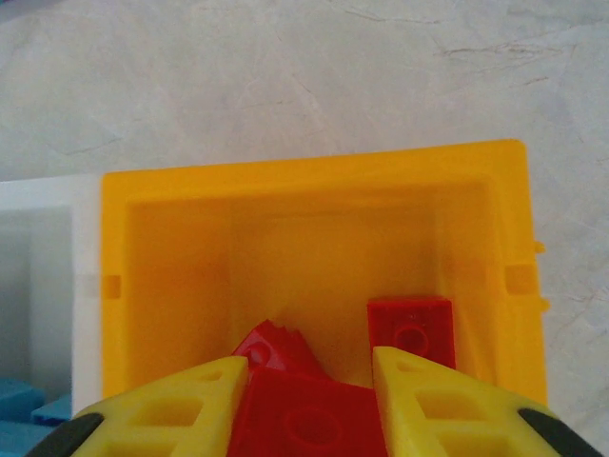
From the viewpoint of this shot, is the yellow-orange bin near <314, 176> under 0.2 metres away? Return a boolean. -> true
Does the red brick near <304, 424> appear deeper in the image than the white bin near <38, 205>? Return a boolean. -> false
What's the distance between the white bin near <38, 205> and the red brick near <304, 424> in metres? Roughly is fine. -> around 0.11 metres
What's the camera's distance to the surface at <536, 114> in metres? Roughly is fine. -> around 0.16 metres
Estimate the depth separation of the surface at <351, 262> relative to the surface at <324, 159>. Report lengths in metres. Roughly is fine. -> around 0.07 metres
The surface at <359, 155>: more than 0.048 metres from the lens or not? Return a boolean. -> true
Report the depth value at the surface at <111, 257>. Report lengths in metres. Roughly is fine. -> around 0.11 metres
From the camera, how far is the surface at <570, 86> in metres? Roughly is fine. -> around 0.16 metres
